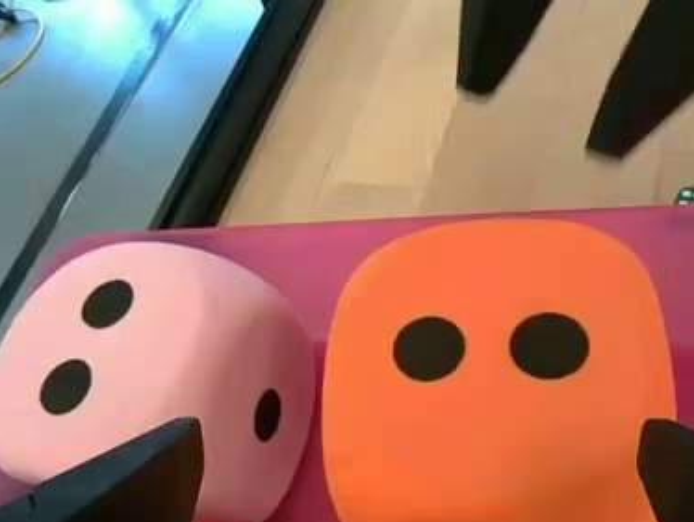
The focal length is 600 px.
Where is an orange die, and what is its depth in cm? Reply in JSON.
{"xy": [498, 381], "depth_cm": 13.5}
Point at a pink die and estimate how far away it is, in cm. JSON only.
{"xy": [156, 337], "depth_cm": 17.0}
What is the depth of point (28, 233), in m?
1.56
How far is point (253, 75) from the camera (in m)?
0.34
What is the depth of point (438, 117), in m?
0.31
